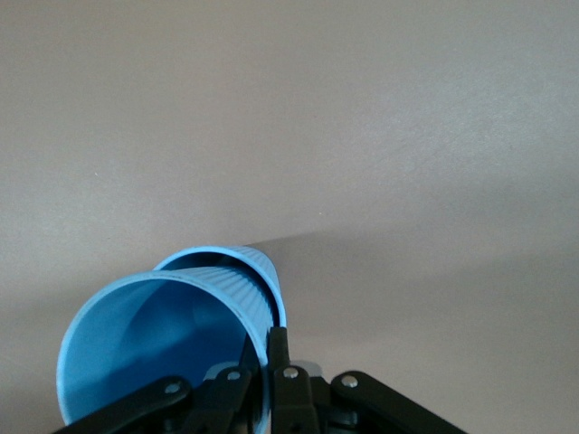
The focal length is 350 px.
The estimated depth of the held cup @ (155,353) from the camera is 18.5 cm.
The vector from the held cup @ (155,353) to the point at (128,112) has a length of 20.1 cm.
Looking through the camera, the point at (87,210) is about 29.5 cm away.
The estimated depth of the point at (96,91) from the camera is 29.0 cm.
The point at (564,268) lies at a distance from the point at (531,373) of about 8.9 cm.
